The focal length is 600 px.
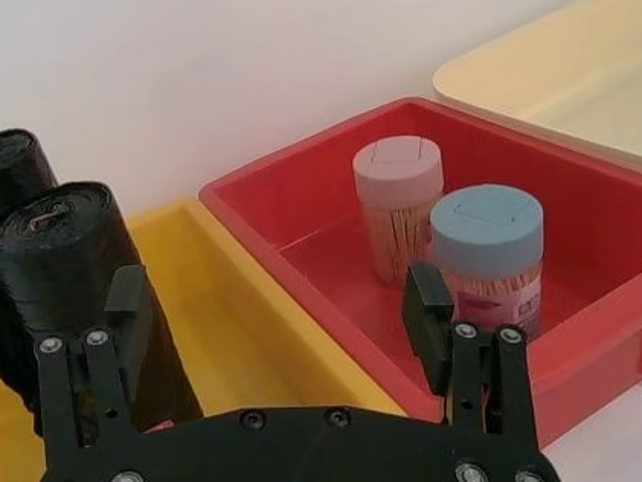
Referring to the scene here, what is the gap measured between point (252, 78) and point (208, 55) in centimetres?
4.1

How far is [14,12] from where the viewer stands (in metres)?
0.34

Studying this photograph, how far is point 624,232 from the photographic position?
1.109 ft

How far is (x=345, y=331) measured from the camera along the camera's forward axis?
0.27 meters

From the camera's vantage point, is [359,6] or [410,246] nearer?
[410,246]

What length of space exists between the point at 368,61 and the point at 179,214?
0.751 feet

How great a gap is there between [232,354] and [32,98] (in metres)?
0.20

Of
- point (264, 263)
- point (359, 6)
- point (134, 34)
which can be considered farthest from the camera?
point (359, 6)

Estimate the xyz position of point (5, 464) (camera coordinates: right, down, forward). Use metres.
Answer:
(-0.165, 0.117, 0.302)

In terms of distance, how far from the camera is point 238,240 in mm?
347

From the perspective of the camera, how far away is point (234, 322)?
0.38 m

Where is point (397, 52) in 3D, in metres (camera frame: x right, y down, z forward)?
(0.066, -0.165, 0.529)

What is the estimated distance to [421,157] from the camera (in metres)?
0.35

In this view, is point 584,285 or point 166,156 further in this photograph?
point 166,156

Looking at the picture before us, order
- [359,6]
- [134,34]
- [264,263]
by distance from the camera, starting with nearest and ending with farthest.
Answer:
[264,263], [134,34], [359,6]

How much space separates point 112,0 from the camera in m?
0.37

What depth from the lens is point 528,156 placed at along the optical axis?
14.76 inches

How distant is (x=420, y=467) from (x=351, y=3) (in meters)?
0.44

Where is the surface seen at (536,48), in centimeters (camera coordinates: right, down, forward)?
(19.1, -17.2, 54.7)

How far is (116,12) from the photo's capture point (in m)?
0.38

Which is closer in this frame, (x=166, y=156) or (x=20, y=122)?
(x=20, y=122)

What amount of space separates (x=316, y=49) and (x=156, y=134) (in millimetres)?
149

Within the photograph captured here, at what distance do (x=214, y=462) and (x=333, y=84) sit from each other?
1.406 feet
